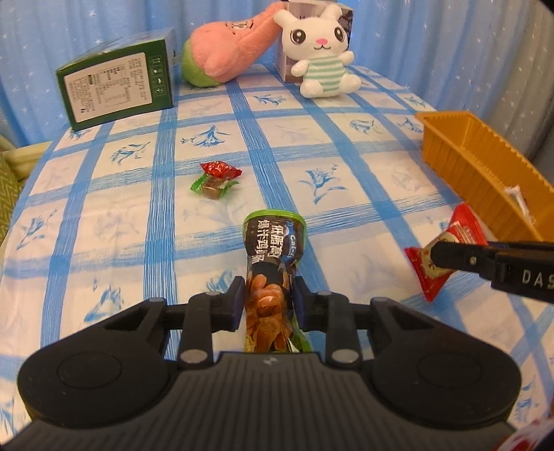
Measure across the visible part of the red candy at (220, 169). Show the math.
True span: about 4.3 cm
Edges: (201, 163), (238, 175)
Span in the image = sqrt((238 - 201)^2 + (175 - 163)^2) = 39 px
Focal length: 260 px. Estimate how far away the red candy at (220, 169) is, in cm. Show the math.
Depth = focal length * true span / span in the image = 260 * 4.3 / 39 = 28.7 cm
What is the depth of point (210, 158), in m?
0.303
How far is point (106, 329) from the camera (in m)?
0.068
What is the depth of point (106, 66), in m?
0.299
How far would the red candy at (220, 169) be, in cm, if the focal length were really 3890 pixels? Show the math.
Depth = focal length * true span / span in the image = 3890 * 4.3 / 39 = 428.9 cm
